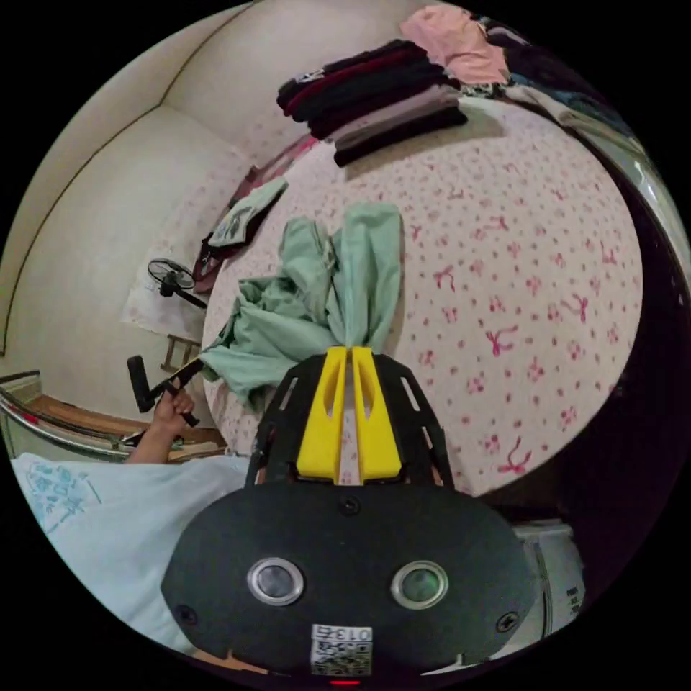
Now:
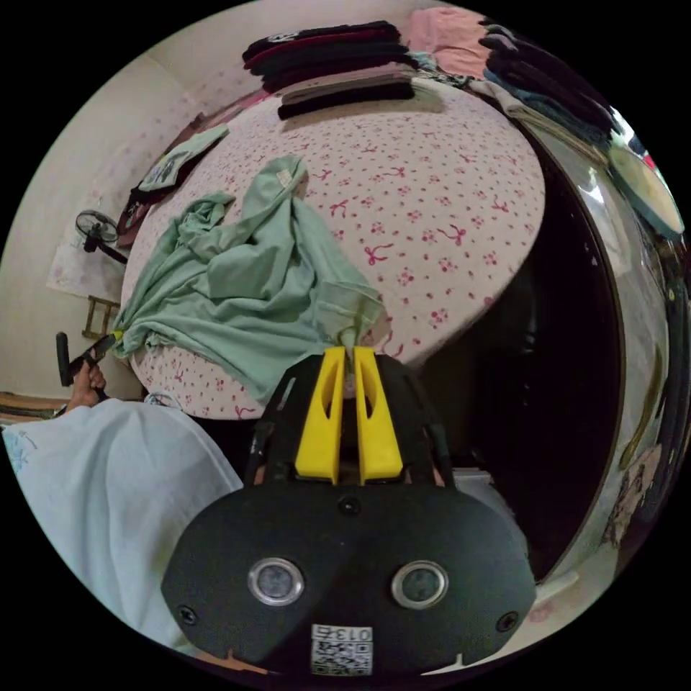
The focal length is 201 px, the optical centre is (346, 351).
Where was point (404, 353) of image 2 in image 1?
[530, 461]
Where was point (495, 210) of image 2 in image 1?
[606, 264]
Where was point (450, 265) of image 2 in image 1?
[578, 350]
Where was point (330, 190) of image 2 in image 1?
[428, 251]
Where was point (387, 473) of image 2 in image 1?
on the gripper
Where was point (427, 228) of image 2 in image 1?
[550, 301]
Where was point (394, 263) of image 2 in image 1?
[521, 353]
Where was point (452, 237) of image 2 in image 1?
[576, 310]
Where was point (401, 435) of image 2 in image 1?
on the gripper
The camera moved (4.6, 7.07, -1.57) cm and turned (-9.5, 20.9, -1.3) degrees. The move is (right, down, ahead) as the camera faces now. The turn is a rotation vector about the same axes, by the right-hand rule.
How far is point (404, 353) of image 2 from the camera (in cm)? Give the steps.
In image 1: (530, 461)
Lens distortion: too large to triangulate
Depth by eye ≈ 18.8 cm
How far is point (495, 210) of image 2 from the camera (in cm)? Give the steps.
In image 1: (606, 264)
Lens distortion: too large to triangulate
Depth by eye ≈ 17.5 cm
